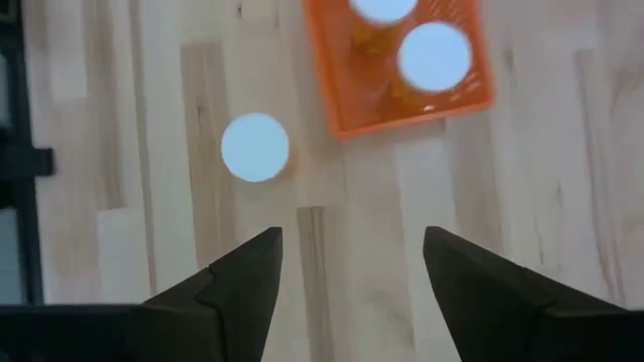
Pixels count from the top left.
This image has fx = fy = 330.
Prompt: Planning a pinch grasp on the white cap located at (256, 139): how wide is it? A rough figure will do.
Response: Approximately 4 cm.

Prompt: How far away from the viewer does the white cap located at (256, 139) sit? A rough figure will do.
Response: Approximately 21 cm.

